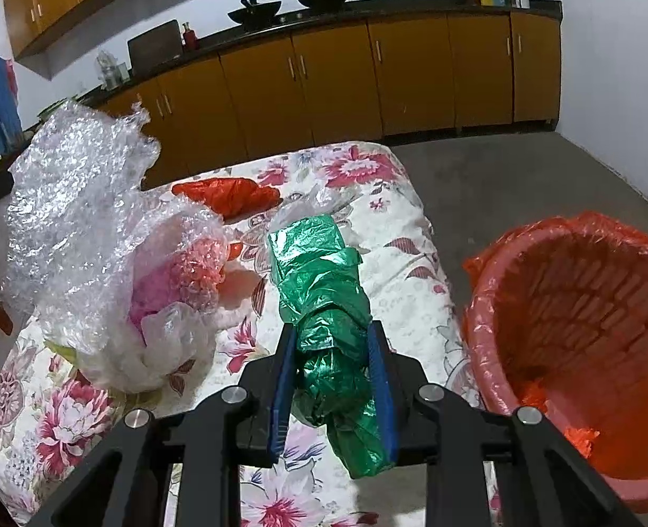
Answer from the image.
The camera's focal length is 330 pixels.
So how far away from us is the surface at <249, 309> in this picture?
About 281 mm.
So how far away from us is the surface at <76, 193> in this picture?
About 179 mm.
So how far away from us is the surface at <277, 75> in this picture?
About 1440 mm.
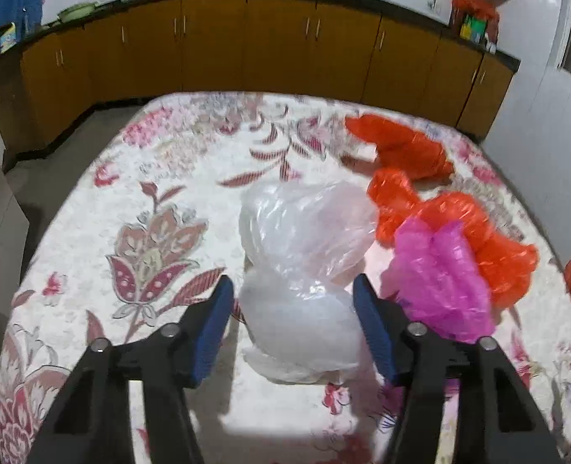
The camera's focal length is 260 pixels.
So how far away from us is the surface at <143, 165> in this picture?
About 218 mm.
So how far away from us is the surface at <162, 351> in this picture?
About 67 mm.
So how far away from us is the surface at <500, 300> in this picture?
About 119 mm.
